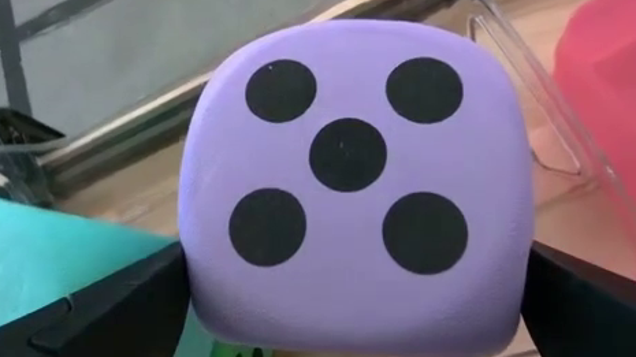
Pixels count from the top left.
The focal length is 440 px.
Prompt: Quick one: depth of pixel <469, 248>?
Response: 4 in.

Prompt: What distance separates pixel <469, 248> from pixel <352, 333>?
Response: 1 in.

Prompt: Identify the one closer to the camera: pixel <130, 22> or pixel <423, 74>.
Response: Pixel <423, 74>.

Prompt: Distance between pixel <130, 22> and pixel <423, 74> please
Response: 62 in.

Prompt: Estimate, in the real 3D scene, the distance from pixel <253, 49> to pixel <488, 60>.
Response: 2 in.

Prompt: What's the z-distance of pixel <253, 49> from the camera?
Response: 4 in.

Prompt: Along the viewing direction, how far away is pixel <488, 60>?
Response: 4 in.

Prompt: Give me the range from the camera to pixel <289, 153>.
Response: 4 in.

